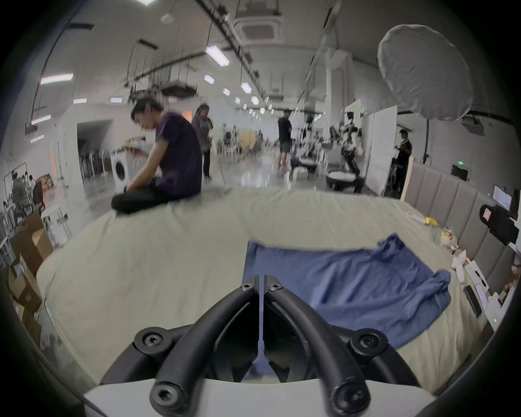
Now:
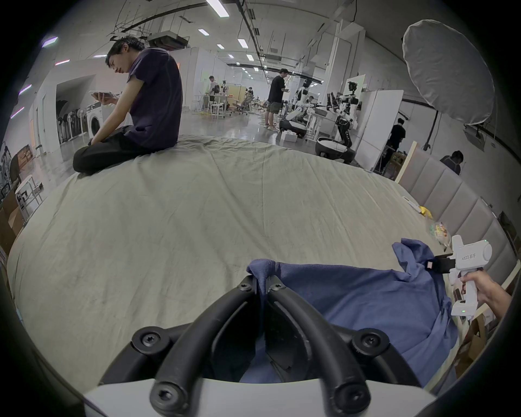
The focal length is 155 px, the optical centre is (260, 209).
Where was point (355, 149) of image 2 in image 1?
[364, 175]
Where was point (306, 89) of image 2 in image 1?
[310, 124]
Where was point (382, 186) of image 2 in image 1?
[385, 207]
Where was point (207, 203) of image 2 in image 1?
[231, 240]
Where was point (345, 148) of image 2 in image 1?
[354, 177]
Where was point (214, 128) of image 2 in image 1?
[230, 171]
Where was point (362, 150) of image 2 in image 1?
[371, 174]
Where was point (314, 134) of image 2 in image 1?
[324, 167]
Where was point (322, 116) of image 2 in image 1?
[329, 148]
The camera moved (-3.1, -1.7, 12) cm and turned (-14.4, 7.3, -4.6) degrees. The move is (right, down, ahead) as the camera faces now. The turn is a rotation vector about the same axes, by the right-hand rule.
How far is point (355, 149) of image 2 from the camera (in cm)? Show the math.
Match in image 1: (364, 175)
Lens distortion: too large to triangulate
Depth by eye ≈ 298.0 cm
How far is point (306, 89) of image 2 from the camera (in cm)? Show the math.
Match in image 1: (310, 124)
Lens distortion: too large to triangulate
Depth by eye ≈ 285.6 cm
